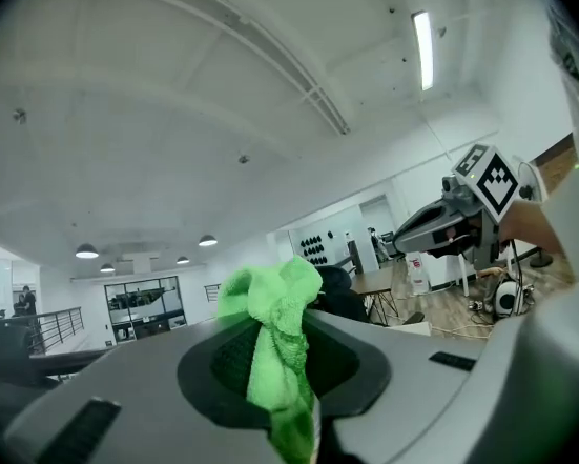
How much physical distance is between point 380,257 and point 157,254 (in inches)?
294.32

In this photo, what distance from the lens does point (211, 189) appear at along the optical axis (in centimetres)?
366.7

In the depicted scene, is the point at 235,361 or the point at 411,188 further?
the point at 411,188

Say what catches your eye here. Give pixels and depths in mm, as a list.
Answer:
- cloth [282, 348]: 92 mm

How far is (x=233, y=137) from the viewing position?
99.82 inches

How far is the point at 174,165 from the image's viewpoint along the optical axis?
2560mm

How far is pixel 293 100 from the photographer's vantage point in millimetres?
2136

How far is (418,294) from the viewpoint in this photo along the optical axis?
7.808 ft

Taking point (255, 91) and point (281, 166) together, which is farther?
point (281, 166)

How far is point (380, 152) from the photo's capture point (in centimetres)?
263.4

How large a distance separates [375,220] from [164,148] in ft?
17.571

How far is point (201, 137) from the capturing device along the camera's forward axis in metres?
2.260

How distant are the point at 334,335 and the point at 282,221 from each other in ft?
12.431

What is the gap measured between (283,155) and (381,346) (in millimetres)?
3679

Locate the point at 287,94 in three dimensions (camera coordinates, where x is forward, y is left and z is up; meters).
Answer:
(1.991, -0.002, 2.129)

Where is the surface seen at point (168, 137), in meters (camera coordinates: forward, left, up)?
(1.975, 1.986, 1.586)

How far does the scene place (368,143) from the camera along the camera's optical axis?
9.007ft

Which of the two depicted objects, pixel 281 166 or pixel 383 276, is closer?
pixel 383 276
